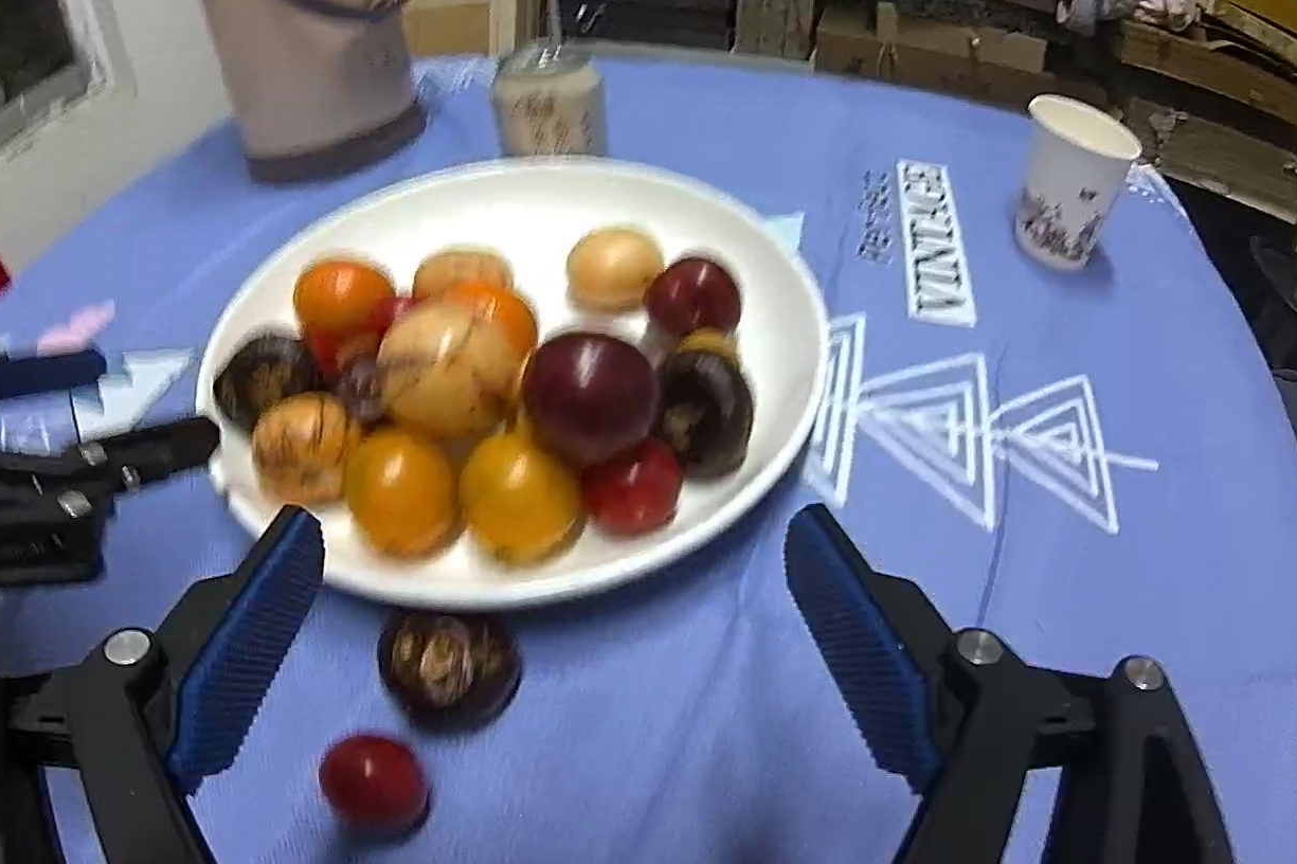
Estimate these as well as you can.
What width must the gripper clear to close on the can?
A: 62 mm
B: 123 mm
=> A
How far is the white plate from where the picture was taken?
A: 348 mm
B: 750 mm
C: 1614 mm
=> A
